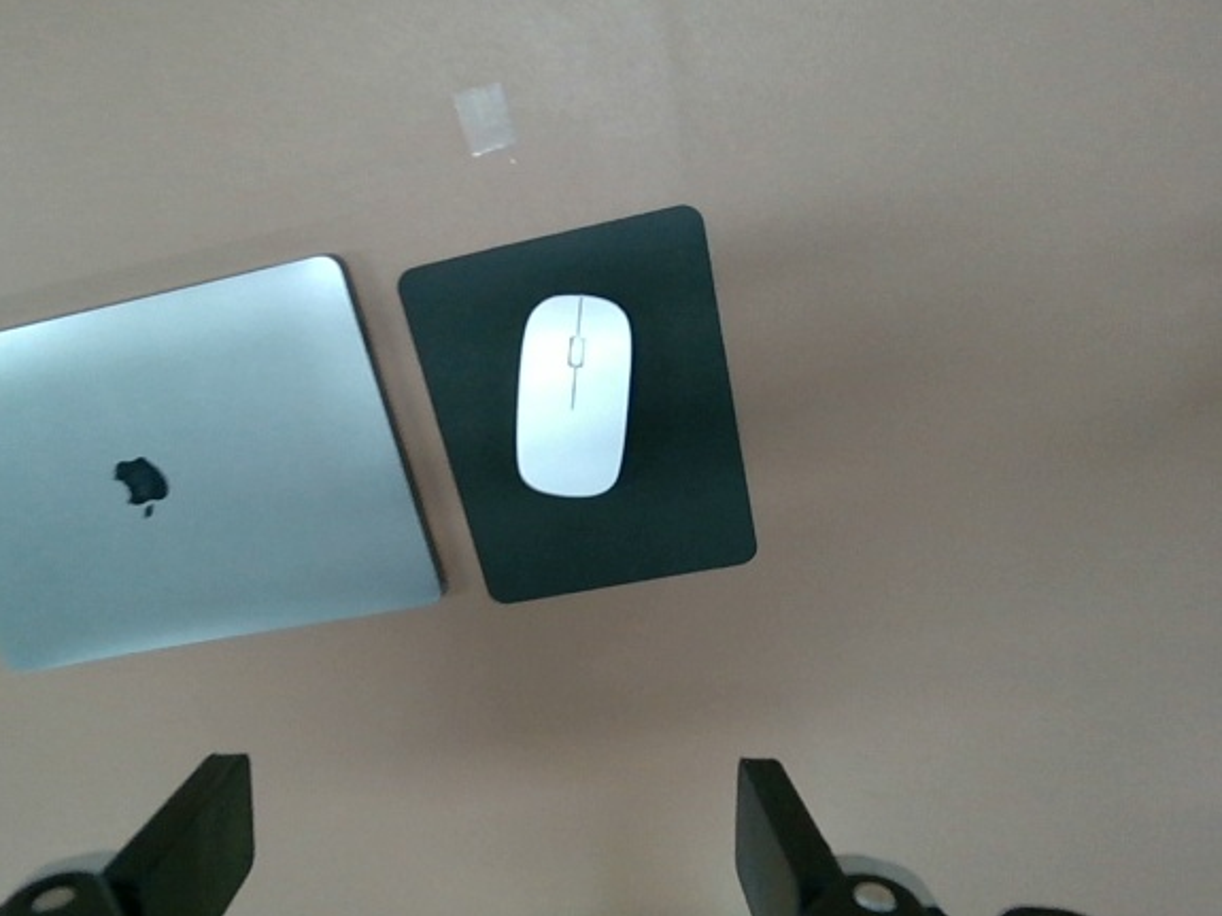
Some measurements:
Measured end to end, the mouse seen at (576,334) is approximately 11.2 cm.
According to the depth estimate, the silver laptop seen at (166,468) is 47.5 cm from the camera.
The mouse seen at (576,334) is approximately 5.7 cm in width.
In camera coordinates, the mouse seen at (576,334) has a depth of 42.7 cm.
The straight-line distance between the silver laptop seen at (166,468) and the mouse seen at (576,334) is 25.1 cm.
